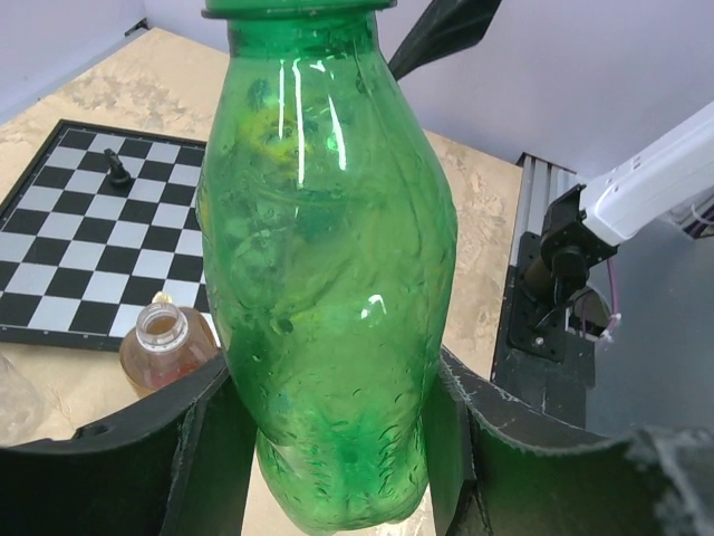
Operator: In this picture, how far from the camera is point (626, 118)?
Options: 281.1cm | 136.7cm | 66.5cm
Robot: 66.5cm
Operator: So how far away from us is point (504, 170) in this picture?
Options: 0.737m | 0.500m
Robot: 0.737m
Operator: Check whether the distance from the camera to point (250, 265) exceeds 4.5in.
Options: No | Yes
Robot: No
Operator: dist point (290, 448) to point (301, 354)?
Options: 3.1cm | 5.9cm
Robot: 3.1cm
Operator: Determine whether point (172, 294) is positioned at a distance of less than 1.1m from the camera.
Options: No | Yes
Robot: Yes
